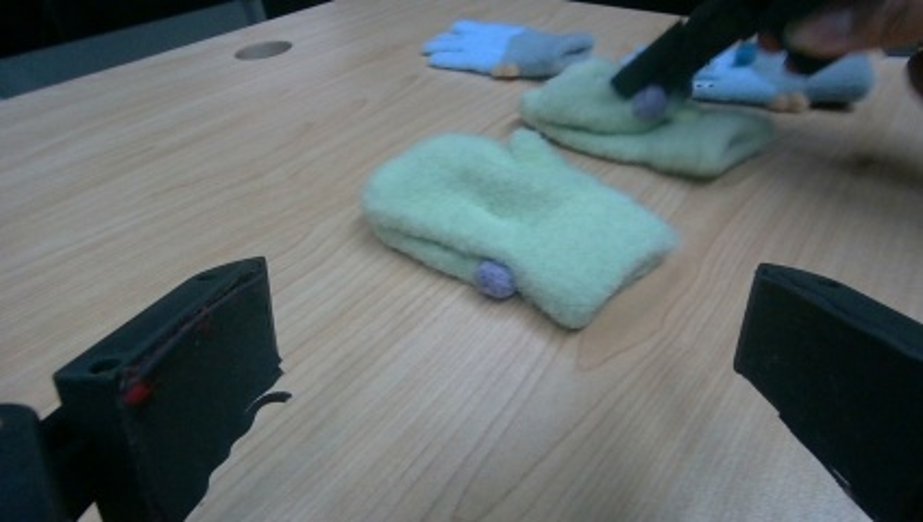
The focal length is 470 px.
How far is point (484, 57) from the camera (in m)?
0.34
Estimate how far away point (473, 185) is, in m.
0.19
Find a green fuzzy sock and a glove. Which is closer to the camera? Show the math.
Green fuzzy sock: at (699, 140), depth ≈ 21.4 cm
Glove: at (495, 48), depth ≈ 34.4 cm
Compare the depths: 21.4 < 34.4
Closer to the camera: green fuzzy sock
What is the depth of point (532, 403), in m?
0.14
